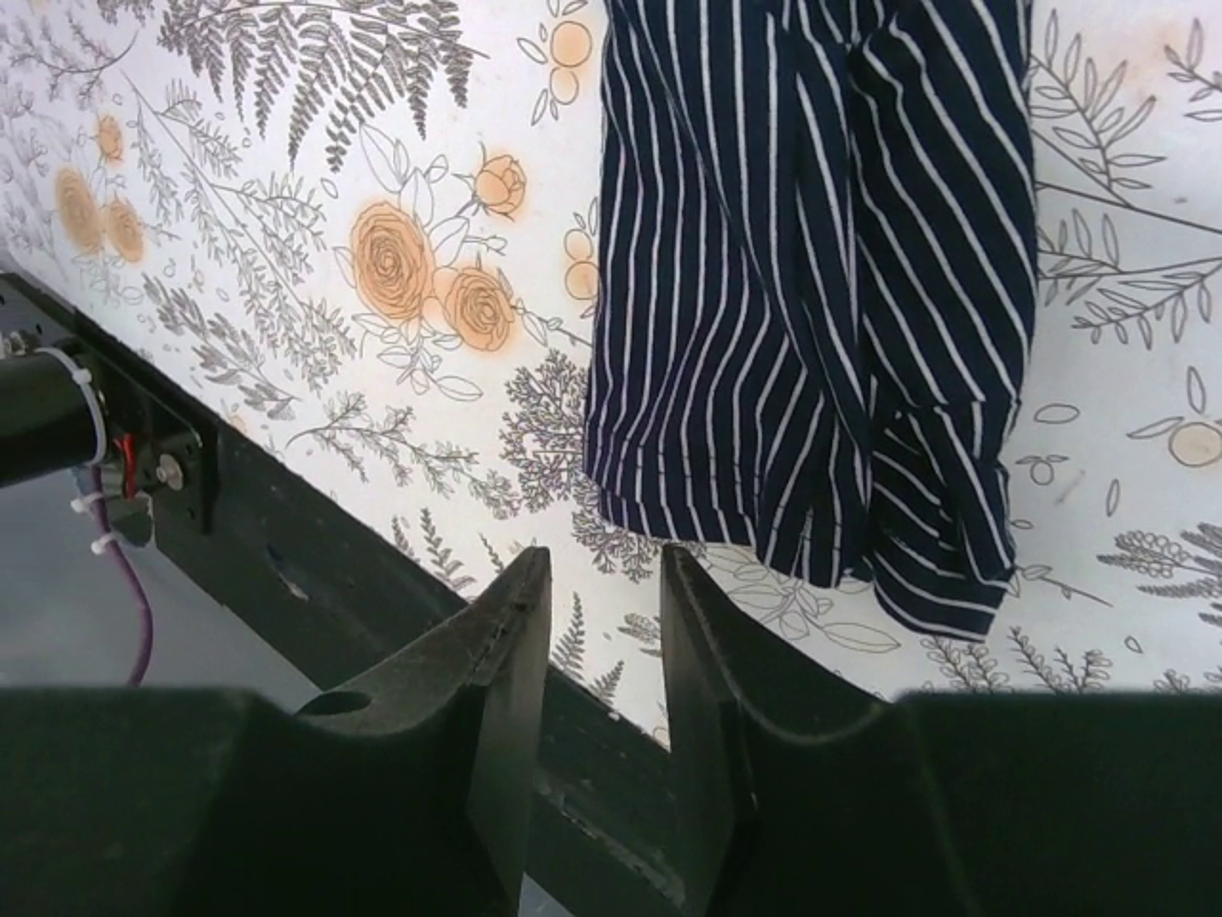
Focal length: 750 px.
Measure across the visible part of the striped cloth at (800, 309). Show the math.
True size: about 10.0 cm
Edges: (600, 300), (1031, 321)
Size in pixels = sqrt((1031 - 600)^2 + (321 - 300)^2) = 432 px
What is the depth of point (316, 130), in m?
0.255
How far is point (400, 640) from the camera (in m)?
0.330
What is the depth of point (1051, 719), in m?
0.034
